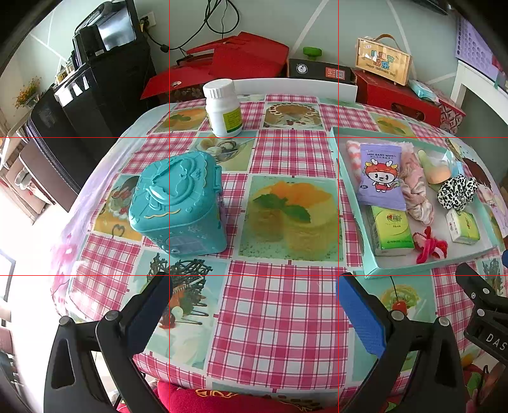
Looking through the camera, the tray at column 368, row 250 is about fifteen centimetres away.
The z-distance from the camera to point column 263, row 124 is thirty-four centimetres.
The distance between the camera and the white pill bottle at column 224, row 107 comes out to twenty-seven centimetres.
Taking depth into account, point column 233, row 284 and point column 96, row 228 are twenty-four centimetres apart.
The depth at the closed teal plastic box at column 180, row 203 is fourteen centimetres.
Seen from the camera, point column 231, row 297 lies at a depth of seventeen centimetres.
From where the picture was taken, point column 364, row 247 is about seventeen centimetres away.
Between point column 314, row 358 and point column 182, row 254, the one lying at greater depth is point column 182, row 254.
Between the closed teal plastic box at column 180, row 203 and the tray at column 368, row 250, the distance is seventeen centimetres.
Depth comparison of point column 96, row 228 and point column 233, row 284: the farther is point column 96, row 228.
